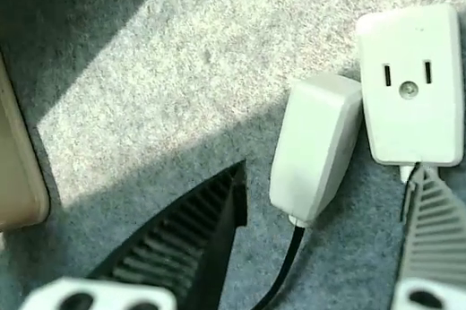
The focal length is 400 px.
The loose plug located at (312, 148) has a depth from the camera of 142 millimeters.
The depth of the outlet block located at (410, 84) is 127 millimeters.
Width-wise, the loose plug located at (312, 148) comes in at 28 millimeters.
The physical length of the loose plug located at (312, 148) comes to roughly 59 millimeters.
